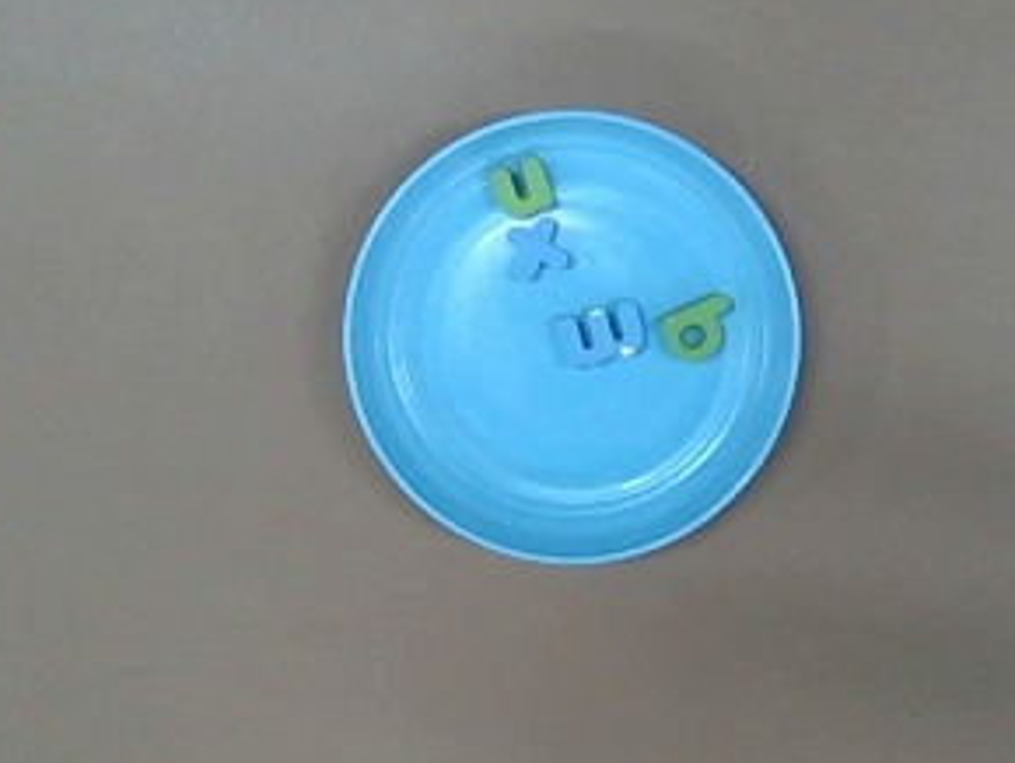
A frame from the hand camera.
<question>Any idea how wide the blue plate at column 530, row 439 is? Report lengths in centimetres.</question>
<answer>Around 20.2cm across.</answer>
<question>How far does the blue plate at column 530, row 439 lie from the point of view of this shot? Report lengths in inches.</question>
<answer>The camera is 24.4in from the blue plate at column 530, row 439.</answer>
